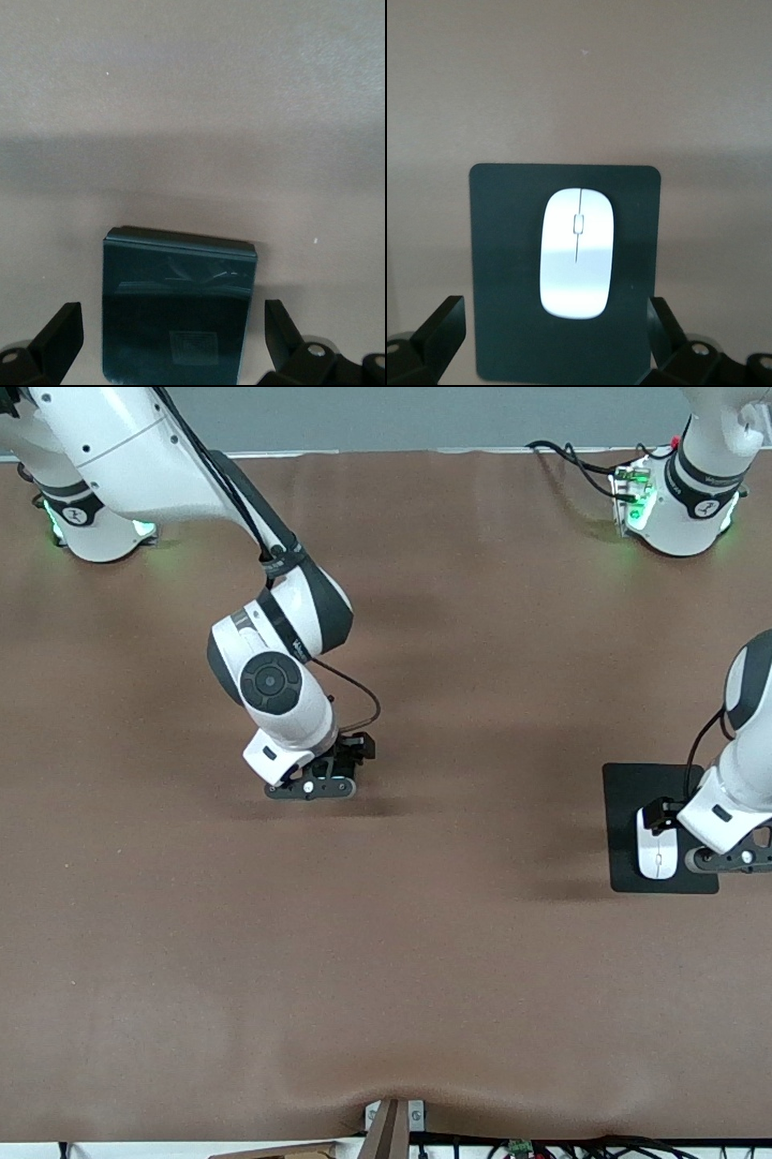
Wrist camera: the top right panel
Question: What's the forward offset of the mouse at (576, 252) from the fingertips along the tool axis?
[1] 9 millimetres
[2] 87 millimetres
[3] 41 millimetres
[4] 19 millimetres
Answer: [2]

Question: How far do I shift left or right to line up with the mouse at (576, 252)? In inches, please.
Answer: Right 0.4 inches

